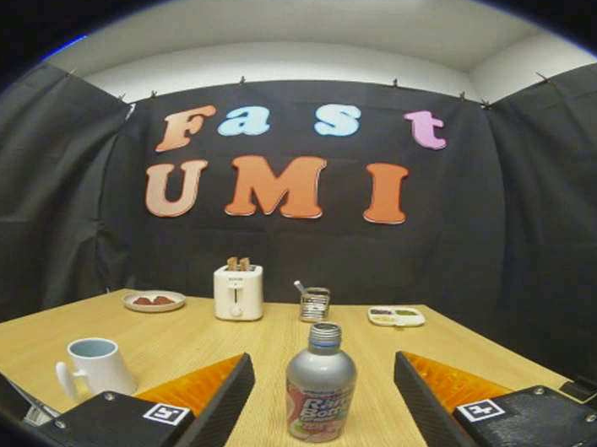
I'm trying to figure out if the point at (474, 109) or the point at (417, 63) is closer to the camera. Which?
the point at (474, 109)
Tell me how far into the scene the point at (322, 142) sits, measured from the camera.
111.1 cm
What's the range from the camera to the point at (260, 239)?
108.4 cm
From this vantage point, how far off is the point at (346, 285)?
103.4 cm
Quick one: depth of the point at (386, 183)?
106.7 cm
How far is the point at (346, 285) from the point at (260, 239)?
40.1 cm
